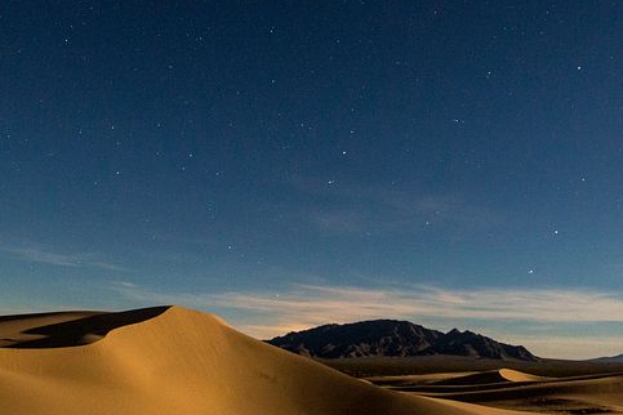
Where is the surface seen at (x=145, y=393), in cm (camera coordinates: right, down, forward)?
(-765, 871, 3310)

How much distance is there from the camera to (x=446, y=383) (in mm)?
67498

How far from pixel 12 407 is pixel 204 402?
12469 mm

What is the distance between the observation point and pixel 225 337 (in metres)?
46.1

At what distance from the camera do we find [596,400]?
46243 mm

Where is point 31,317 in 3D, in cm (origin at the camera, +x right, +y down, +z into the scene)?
(-2116, 841, 5458)

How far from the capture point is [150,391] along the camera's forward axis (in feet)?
112

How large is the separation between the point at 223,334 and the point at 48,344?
10.9 m

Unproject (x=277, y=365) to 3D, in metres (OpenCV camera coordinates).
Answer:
(-1.94, 9.85, 43.35)

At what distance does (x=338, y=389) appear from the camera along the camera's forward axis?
131 ft

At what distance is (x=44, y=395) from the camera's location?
27.9m

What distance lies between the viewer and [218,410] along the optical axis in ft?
118

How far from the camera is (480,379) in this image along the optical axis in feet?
223

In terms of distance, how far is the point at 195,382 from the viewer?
3893cm

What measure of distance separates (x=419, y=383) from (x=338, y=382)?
31.4m

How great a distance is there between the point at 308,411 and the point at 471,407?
30.0ft
